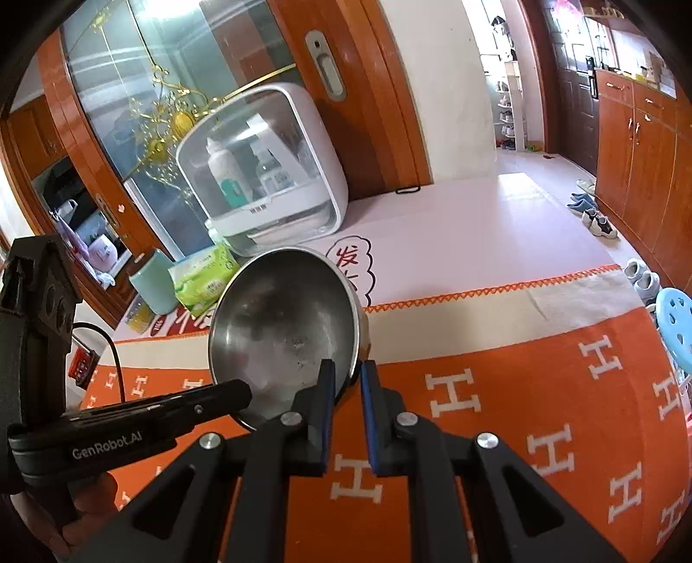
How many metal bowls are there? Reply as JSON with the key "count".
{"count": 1}
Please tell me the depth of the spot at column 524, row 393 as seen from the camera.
Estimated at 19.0 centimetres.
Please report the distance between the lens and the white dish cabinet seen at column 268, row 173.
Close to 40.4 centimetres.
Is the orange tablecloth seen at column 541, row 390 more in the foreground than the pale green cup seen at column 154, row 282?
yes
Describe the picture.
A black gripper holds a steel bowl over a table with an orange and cream cloth, with a white storage case of bottles behind it and wooden cabinets and shoes in the background.
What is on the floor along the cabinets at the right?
Several shoes
